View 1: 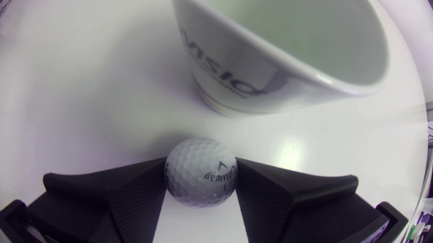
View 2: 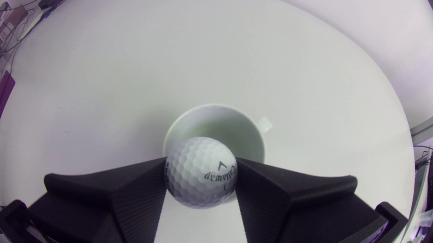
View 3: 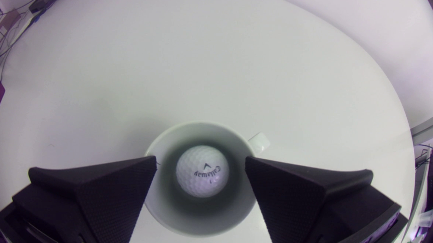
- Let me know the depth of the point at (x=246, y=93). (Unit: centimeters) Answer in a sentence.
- The point at (x=246, y=93) lies at roughly 24.3 centimetres from the camera.
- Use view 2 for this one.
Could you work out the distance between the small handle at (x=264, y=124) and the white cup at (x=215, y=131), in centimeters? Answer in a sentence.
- The vector from the small handle at (x=264, y=124) to the white cup at (x=215, y=131) has a length of 4.7 centimetres.
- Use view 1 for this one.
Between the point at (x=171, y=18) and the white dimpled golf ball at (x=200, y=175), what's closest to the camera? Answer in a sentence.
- For the point at (x=171, y=18) versus the white dimpled golf ball at (x=200, y=175), closer to the camera is the white dimpled golf ball at (x=200, y=175).
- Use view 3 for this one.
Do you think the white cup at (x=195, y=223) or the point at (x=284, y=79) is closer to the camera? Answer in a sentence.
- Between the white cup at (x=195, y=223) and the point at (x=284, y=79), the lens is nearest to the white cup at (x=195, y=223).
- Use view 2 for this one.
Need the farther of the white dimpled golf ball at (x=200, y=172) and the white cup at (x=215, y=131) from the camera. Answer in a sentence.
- For the white dimpled golf ball at (x=200, y=172) versus the white cup at (x=215, y=131), the deeper object is the white cup.
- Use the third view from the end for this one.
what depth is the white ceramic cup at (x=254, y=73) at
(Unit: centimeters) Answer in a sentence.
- Seen from the camera, the white ceramic cup at (x=254, y=73) lies at a depth of 3.4 centimetres.
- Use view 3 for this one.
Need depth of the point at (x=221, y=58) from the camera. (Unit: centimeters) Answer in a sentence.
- The camera is separated from the point at (x=221, y=58) by 26.0 centimetres.
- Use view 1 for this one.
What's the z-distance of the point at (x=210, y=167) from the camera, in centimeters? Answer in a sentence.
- The distance from the camera to the point at (x=210, y=167) comes out to 10.3 centimetres.
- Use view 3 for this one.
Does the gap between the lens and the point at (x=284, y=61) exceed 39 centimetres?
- no
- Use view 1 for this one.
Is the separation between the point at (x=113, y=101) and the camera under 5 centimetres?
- no
